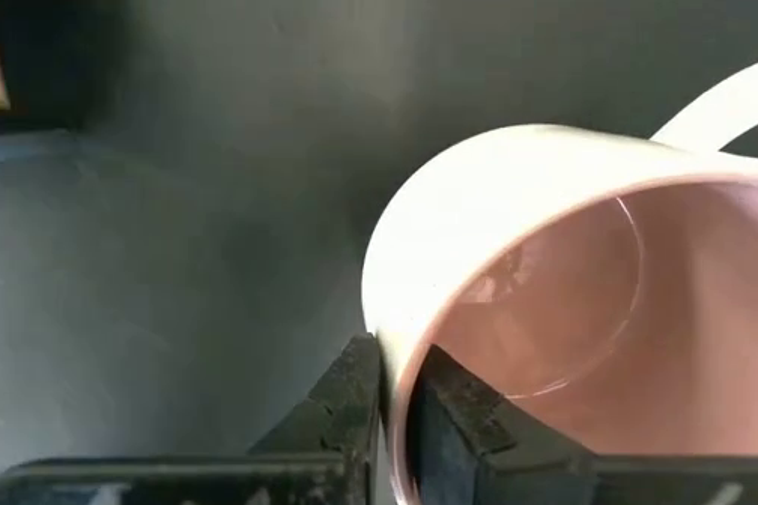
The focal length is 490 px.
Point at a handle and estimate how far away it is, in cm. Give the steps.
Position in the image: (748, 93)
Endpoints: (729, 76), (751, 127)
Size in the image = √((751 − 729)² + (127 − 76)²) = 56 px
Real size ≈ 2.0 cm
Distance = focal length × real size / size in the image = 490 × 2.0 / 56 = 17.5 cm
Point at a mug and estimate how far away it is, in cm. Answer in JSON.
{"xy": [552, 311], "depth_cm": 14.9}
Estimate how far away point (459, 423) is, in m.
0.07
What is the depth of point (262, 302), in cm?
18.7
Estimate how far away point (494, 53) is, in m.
0.17
